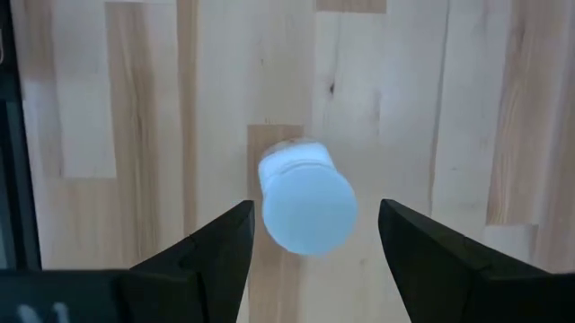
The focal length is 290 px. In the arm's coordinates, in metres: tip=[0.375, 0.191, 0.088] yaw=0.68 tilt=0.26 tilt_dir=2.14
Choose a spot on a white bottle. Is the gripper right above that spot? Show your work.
White bottle: pixel (310, 203)
Where the gripper would land: (315, 206)
Offset right in the image ≈ -0.002 m
Offset up in the image ≈ 0.000 m
Image right, in the arm's axes = (cos(yaw), sin(yaw)) = (cos(0.68), sin(0.68)) = (0.778, 0.629)
Image up, in the arm's axes = (-sin(yaw), cos(yaw)) = (-0.629, 0.778)
Move = offset right × image right + offset up × image up = -0.002 × (0.778, 0.629) + 0.000 × (-0.629, 0.778) = (-0.002, -0.001) m
Target = tip + move = (0.375, 0.191) + (-0.002, -0.001) = (0.373, 0.190) m
Length of the move = √((-0.002)² + (-0.001)²) = 0.002 m
Lined up (within 0.02 m)? 0.002 < 0.02, so yes
